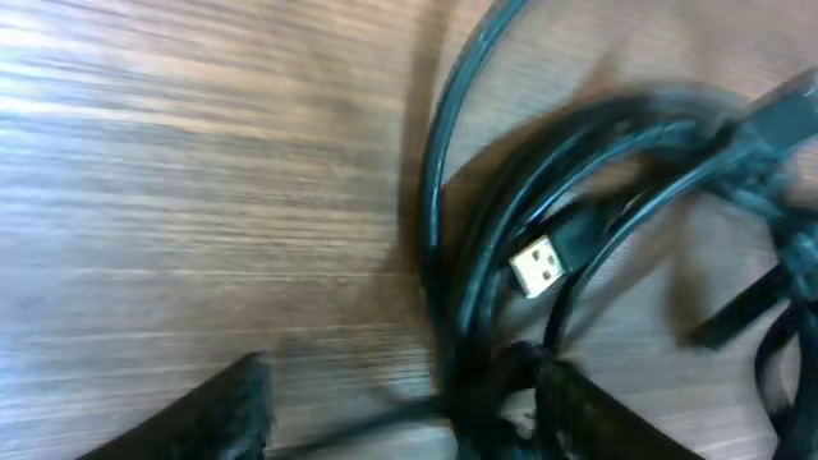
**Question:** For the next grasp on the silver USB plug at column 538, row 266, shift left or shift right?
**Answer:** Right.

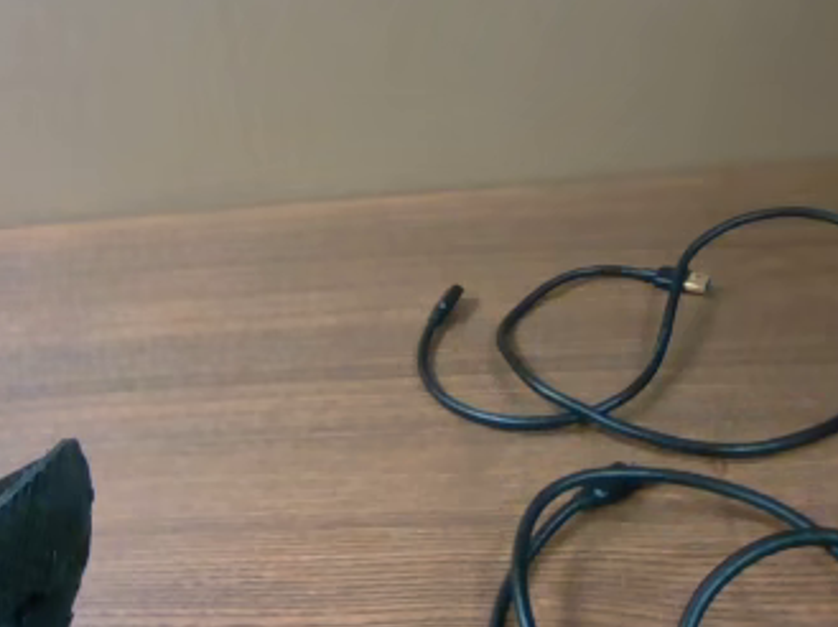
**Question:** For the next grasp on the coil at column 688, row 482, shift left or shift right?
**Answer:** Right.

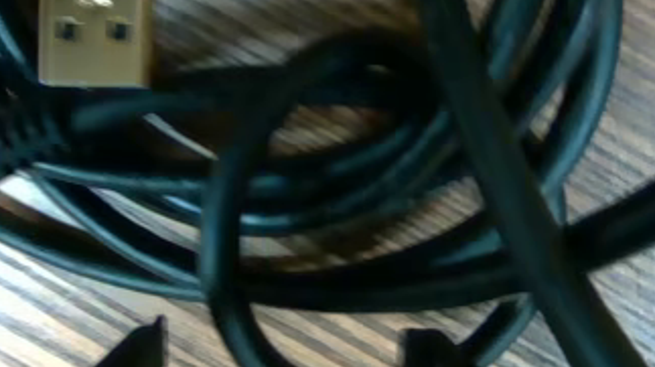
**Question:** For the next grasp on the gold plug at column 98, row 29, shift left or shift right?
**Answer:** Left.

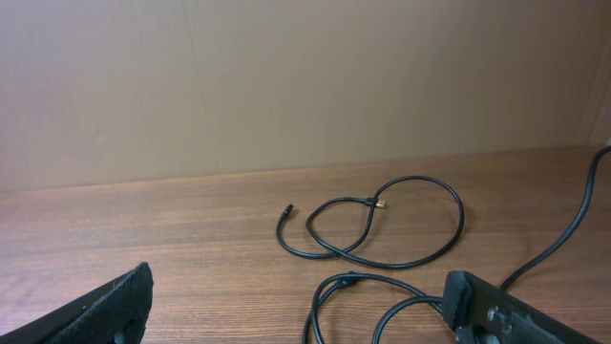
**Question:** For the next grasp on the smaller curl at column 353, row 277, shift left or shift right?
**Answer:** Right.

